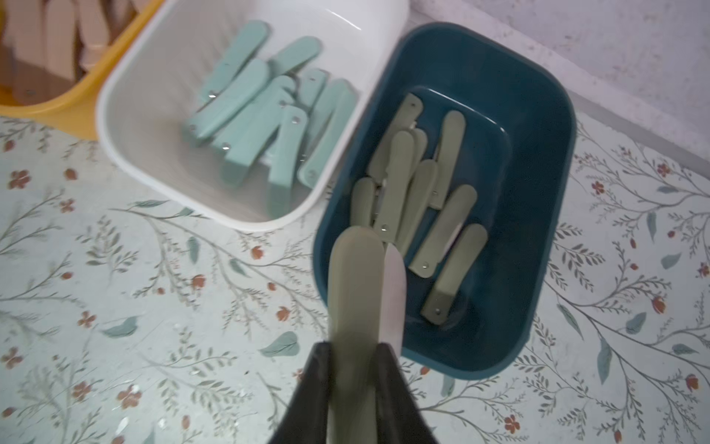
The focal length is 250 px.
Question: How far is the spot at (167, 326) from where the picture was taken? Report lengths in centimeters.
Answer: 21.2

Question: Pick the farther one: the spot at (537, 212) or the spot at (635, 384).
Answer: spot at (635, 384)

Question: Is distance camera to the spot at (195, 366) smaller than 10 centimetres?
Answer: no

Question: How far does the spot at (537, 212) sit from the spot at (167, 326)? Report lengths in centimeters.
Answer: 32.5

Question: Could you estimate how far the spot at (78, 249) is from the camera? Report lengths in centimeters.
Answer: 21.4

Question: distance from camera to the spot at (279, 282)? Report lengths in centimeters.
Answer: 22.8

Question: How far off is the spot at (310, 91) from whoever took this picture? Report lengths in centimeters.
Answer: 24.7

Question: Q: distance between the spot at (195, 366) and the spot at (78, 249)? Report lengths in centimeters.
Answer: 13.8

